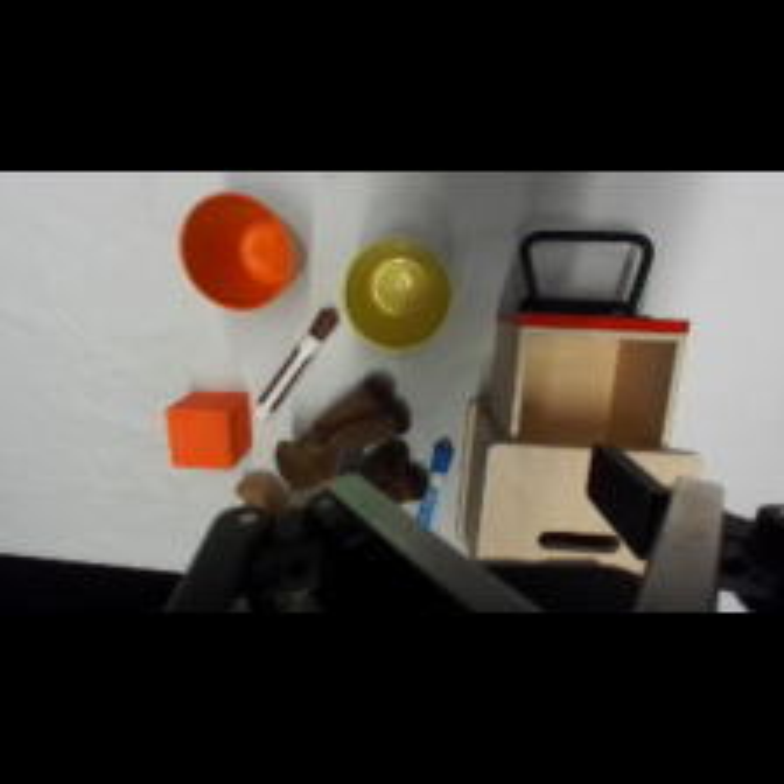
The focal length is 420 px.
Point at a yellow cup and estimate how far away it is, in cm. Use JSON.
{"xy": [397, 292], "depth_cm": 37.7}
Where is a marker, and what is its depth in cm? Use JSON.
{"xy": [442, 460], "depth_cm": 41.1}
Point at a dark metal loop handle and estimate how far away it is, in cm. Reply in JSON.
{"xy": [537, 239], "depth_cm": 34.3}
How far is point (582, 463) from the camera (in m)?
0.298
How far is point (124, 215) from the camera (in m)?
0.370
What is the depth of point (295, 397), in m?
0.413
